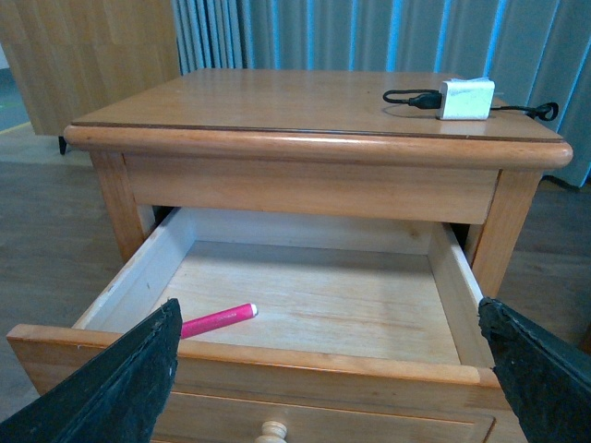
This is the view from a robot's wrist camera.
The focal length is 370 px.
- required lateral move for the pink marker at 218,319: left
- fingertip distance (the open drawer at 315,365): 0.15 m
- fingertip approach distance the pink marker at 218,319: 0.21 m
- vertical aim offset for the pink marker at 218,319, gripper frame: down 0.21 m
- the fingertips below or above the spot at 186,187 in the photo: below
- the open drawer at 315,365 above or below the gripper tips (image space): below
